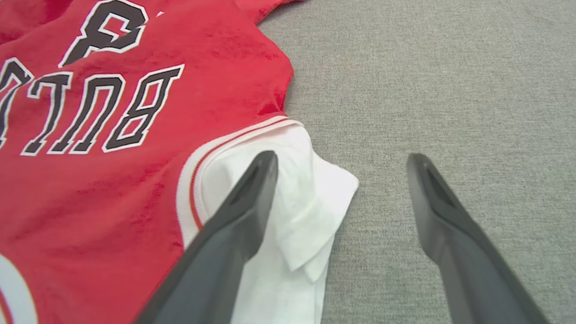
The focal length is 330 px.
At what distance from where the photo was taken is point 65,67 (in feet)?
0.808

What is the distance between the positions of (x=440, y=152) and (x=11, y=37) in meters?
0.350

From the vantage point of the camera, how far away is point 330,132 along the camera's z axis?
19.8cm

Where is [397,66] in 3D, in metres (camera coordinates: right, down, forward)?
(0.079, -0.068, 0.222)

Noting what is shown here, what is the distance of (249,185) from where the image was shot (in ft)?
0.304

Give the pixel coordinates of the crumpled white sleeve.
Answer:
[298,205]

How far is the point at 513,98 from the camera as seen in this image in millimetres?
192

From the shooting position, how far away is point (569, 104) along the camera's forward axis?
7.25 inches

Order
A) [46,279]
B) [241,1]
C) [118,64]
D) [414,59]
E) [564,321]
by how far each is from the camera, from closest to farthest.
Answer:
1. [564,321]
2. [46,279]
3. [414,59]
4. [118,64]
5. [241,1]

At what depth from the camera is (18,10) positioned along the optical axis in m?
0.293

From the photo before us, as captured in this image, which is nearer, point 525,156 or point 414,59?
point 525,156

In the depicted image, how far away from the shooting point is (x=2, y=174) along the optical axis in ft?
0.705

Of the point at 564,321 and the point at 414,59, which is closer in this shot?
the point at 564,321

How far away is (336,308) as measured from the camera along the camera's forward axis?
148 mm

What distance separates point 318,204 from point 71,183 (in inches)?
5.58

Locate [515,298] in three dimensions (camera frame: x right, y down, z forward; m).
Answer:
(0.044, 0.027, 0.059)

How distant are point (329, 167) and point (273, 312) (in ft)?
0.231

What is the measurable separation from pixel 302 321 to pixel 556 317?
0.109 meters
